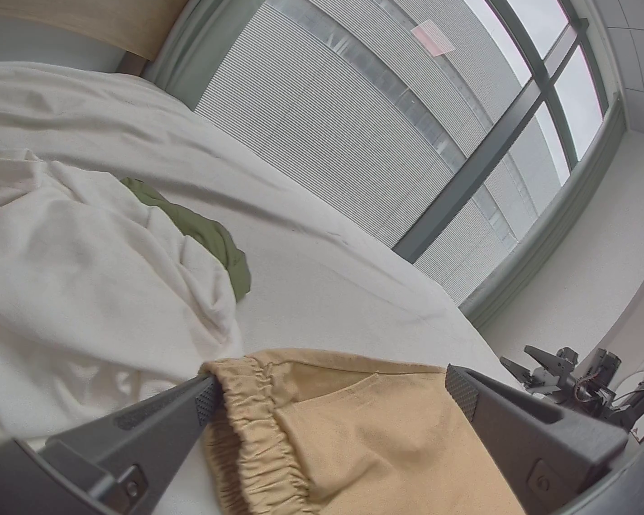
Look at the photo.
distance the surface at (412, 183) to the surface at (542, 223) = 112.4cm
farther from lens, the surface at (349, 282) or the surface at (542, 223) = The surface at (542, 223)
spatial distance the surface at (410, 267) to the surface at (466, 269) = 68.0cm
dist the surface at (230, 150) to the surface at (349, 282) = 52.7cm
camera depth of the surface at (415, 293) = 73.2cm
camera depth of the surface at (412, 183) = 125.0cm
